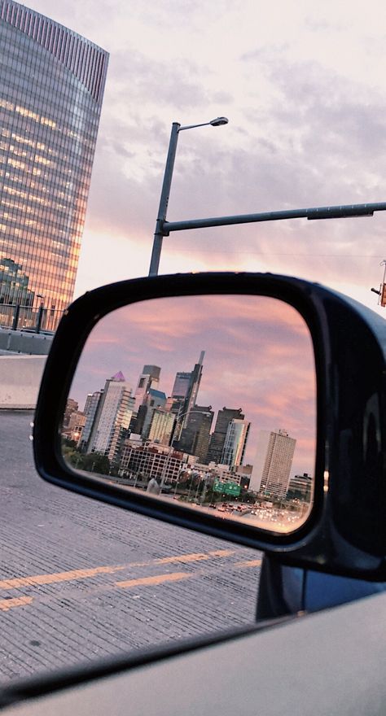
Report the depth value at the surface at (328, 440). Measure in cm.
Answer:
It's 61.0 cm away.
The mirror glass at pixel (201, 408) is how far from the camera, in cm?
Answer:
The depth is 71.9 cm.
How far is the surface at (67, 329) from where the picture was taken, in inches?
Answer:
Its depth is about 32.6 in.
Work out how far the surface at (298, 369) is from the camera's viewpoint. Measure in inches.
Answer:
It's roughly 26.1 in from the lens.
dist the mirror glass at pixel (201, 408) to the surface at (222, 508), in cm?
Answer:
About 7.0 cm apart.
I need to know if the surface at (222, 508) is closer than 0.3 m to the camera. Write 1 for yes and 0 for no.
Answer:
0
